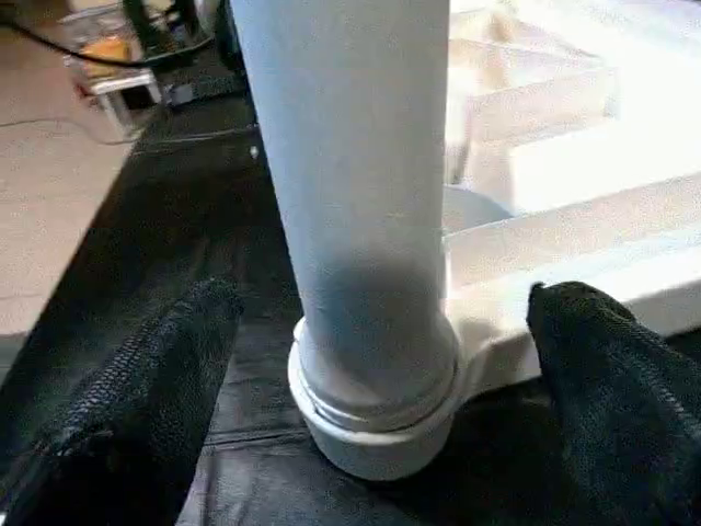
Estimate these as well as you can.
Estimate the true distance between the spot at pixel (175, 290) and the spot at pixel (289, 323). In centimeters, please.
approx 7.6 cm
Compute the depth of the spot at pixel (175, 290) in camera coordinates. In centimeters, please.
I'd estimate 24.7 cm.
